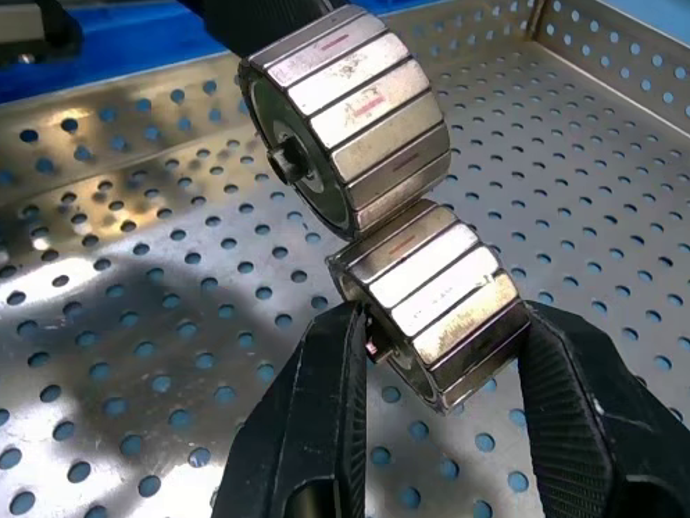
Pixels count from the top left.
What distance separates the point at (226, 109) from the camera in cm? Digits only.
25.5
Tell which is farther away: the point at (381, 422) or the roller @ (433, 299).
point at (381, 422)
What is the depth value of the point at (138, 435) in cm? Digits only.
16.4
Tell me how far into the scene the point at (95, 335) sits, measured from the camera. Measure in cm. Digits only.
18.6
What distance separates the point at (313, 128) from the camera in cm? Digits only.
8.6
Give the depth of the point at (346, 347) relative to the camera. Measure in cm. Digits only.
8.2
